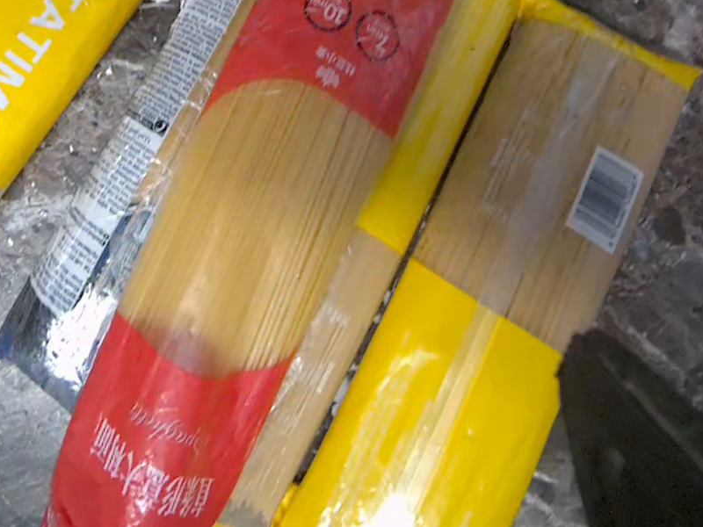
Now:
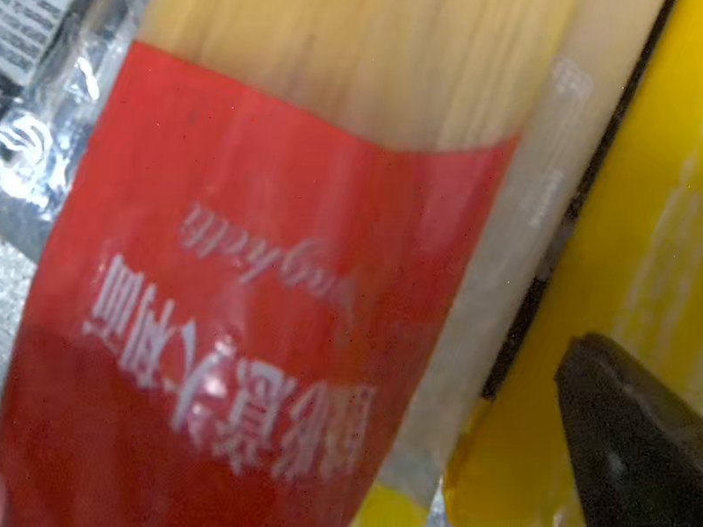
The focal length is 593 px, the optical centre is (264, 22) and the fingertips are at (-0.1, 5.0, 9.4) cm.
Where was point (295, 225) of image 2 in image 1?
[174, 412]
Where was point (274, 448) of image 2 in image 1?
[159, 502]
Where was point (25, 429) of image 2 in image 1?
[62, 494]
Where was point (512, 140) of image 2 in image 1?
[286, 361]
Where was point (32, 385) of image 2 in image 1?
[66, 475]
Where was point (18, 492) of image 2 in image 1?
[58, 521]
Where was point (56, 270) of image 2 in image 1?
[79, 424]
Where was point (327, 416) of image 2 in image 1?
[183, 491]
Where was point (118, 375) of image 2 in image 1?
[103, 472]
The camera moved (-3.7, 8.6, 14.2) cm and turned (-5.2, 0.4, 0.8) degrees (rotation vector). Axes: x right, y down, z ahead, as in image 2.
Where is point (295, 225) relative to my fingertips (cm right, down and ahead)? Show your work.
Same point in image 1: (174, 412)
Lens distortion: small
With the camera's turn undone = (174, 412) rotated by (5.2, -0.4, -0.8) degrees = (179, 341)
Disparity in x = 179 - 295 = -116 px
Pixels from centre = 179 - 264 = -85 px
Depth = (focal length * move right - pixels from centre * move ahead) / disparity = (593 * (-3.7) - (-85) * 14.2) / (-116) = (-2194.1 - (-1207)) / (-116) = -987.1 / (-116) = 8.5 cm
Right of the camera ~ 0.4 cm
Down from the camera ~ 2.7 cm
Offset = (right, down, depth) - fingertips = (0.4, 2.7, 8.5) - (-0.1, 5.0, 9.4) = (0.5, -2.3, -0.9) cm
Is that point where the fingertips would close? no
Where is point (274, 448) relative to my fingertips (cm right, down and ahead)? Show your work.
Same point in image 1: (159, 502)
Lens distortion: small
With the camera's turn undone = (159, 502) rotated by (5.2, -0.4, -0.8) degrees = (168, 421)
Disparity in x = 168 - 274 = -106 px
Pixels from centre = 168 - 264 = -96 px
Depth = (focal length * move right - pixels from centre * move ahead) / disparity = (593 * (-3.7) - (-96) * 14.2) / (-106) = (-2194.1 - (-1363.2)) / (-106) = -830.9 / (-106) = 7.8 cm
Right of the camera ~ 0.1 cm
Down from the camera ~ 5.3 cm
Offset = (right, down, depth) - fingertips = (0.1, 5.3, 7.8) - (-0.1, 5.0, 9.4) = (0.2, 0.3, -1.6) cm
Is that point where the fingertips would close? yes
